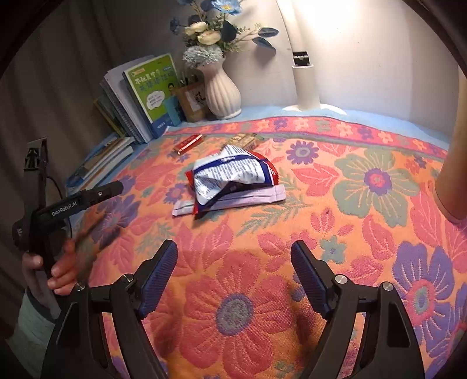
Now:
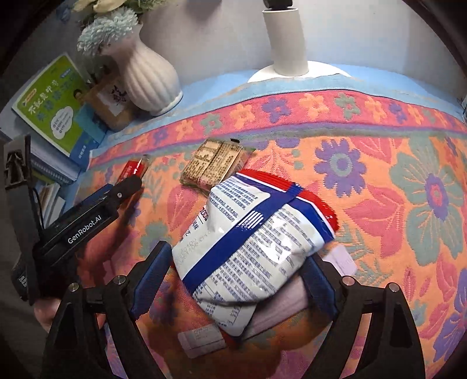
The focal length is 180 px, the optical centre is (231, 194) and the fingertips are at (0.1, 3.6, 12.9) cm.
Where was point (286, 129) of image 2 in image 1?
[280, 133]
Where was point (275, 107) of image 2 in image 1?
[279, 122]
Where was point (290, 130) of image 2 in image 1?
[282, 134]
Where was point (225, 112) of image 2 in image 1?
[255, 122]
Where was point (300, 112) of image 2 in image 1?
[291, 126]
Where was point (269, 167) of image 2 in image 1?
[264, 148]
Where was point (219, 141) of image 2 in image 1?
[246, 133]
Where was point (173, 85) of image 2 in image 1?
[235, 103]
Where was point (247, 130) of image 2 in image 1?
[262, 132]
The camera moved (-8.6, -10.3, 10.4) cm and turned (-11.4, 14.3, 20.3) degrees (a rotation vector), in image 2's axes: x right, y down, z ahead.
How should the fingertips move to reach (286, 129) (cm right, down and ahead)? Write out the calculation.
Same point in image 1: (280, 133)
Lens distortion: small
Corrected for the turn = (280, 133) rotated by (11.4, -14.3, -20.3) degrees = (205, 85)
Disparity in x = 205 - 286 = -81 px
Pixels from centre = 205 - 231 = -26 px
Depth = (focal length * move right - pixels from centre * move ahead) / disparity = (180 * (-8.6) - (-26) * 10.4) / (-81) = (-1548 - (-270.4)) / (-81) = -1277.6 / (-81) = 15.8 cm
Right of the camera ~ 5.2 cm
Down from the camera ~ -6.2 cm
Offset = (right, down, depth) - fingertips = (5.2, -6.2, 15.8) - (0.1, 3.6, 12.9) = (5.1, -9.8, 2.9) cm
Would the fingertips close on that exact spot? no
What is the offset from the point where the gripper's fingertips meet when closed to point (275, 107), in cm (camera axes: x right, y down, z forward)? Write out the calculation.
Same point in image 1: (279, 122)
Lens distortion: noticeable, but triangulation still works here
Corrected for the turn = (279, 122) rotated by (11.4, -14.3, -20.3) degrees = (200, 73)
Disparity in x = 200 - 275 = -75 px
Pixels from centre = 200 - 231 = -31 px
Depth = (focal length * move right - pixels from centre * move ahead) / disparity = (180 * (-8.6) - (-31) * 10.4) / (-75) = (-1548 - (-322.4)) / (-75) = -1225.6 / (-75) = 16.3 cm
Right of the camera ~ 4.4 cm
Down from the camera ~ -8.7 cm
Offset = (right, down, depth) - fingertips = (4.4, -8.7, 16.3) - (0.1, 3.6, 12.9) = (4.3, -12.3, 3.4) cm
Would the fingertips close on that exact spot? no
